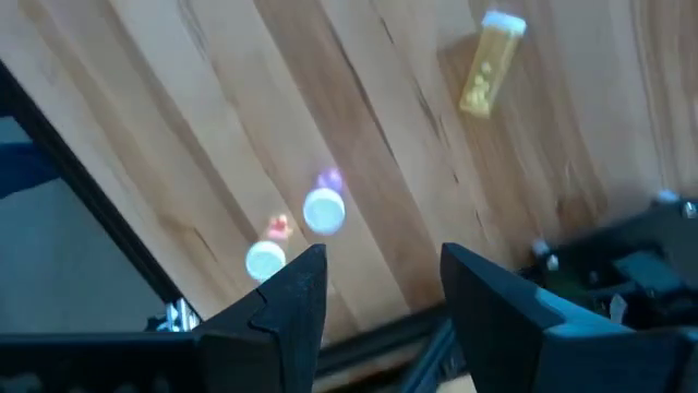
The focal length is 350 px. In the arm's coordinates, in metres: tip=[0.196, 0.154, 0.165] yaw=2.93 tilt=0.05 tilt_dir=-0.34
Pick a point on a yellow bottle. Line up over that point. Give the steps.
Yellow bottle: at (486, 66)
Going straight down, the gripper lands at: (381, 141)
Gap right in the picture: about 0.076 m
Gap up in the picture: about 0.056 m
Picture right, in the arm's axes = (cos(yaw), sin(yaw)) = (cos(2.93), sin(2.93)) = (-0.978, 0.210)
Picture up, in the arm's axes = (-sin(yaw), cos(yaw)) = (-0.210, -0.978)
Move = gap right * picture right + gap up * picture up = 0.076 * (-0.978, 0.210) + 0.056 * (-0.210, -0.978) = (-0.086, -0.039) m
Goal = tip + move = (0.196, 0.154) + (-0.086, -0.039) = (0.110, 0.115) m
Length of the move = sqrt((-0.086)^2 + (-0.039)^2) = 0.094 m
Lined up before moving (within 0.02 m)? 0.094 >= 0.02, so no
